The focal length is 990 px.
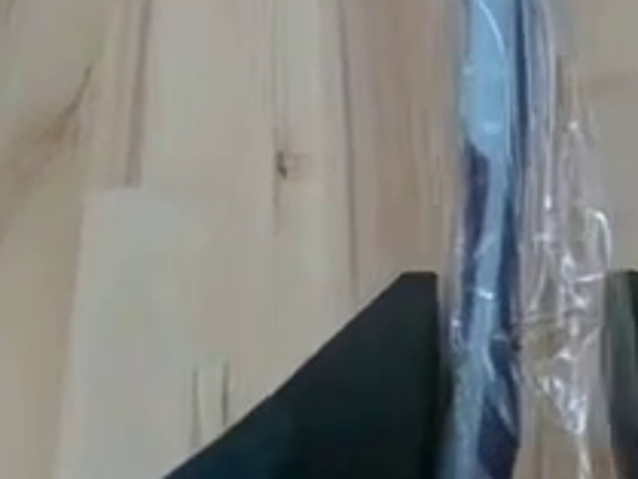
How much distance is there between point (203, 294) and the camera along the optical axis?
342mm

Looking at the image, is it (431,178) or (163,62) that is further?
(163,62)

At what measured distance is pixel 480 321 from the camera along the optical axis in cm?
9.5

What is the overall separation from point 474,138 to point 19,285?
286 mm

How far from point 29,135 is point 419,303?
0.32 metres

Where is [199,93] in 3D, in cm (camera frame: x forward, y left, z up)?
(37.7, 4.4, 5.6)

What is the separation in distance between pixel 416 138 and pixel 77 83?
0.454 ft

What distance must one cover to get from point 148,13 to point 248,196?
0.329 feet

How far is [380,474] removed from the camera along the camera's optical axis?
0.07 meters

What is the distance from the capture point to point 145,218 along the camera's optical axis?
0.36 metres

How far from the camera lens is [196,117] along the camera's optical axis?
373mm

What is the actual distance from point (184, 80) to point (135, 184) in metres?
0.04

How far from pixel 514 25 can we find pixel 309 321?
0.751ft

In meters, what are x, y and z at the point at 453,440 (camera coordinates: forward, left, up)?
(0.092, -0.013, -0.018)

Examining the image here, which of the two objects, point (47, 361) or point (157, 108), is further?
point (157, 108)

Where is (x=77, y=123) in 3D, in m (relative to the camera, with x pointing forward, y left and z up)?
(0.386, 0.090, 0.045)

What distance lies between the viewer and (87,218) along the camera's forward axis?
36.6 centimetres

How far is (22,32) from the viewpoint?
0.41m

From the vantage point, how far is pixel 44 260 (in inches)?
14.29

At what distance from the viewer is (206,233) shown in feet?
1.15
